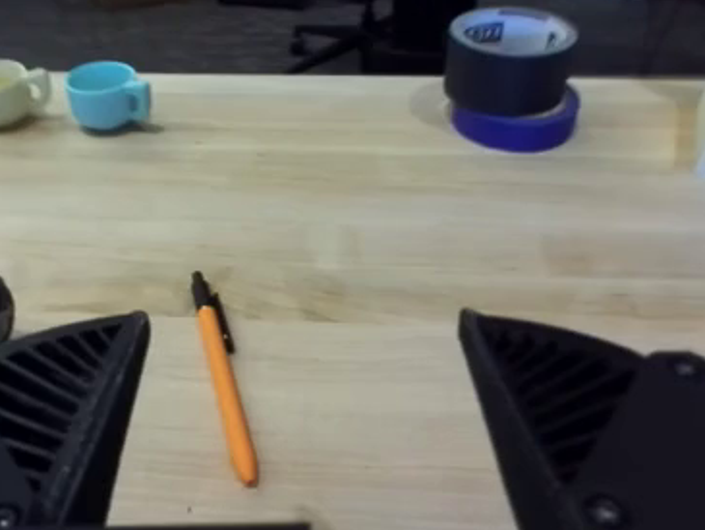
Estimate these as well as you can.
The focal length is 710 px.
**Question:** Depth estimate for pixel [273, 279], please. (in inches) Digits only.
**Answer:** 16.8

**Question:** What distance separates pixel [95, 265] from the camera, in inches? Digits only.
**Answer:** 16.9

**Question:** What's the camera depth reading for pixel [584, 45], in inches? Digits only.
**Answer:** 104.0

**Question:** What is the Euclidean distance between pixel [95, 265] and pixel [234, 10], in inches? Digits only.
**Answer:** 112.4

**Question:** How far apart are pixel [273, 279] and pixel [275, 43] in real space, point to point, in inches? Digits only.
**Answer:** 99.6

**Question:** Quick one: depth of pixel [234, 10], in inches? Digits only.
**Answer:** 119.6

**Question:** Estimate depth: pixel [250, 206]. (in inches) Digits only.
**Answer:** 19.0

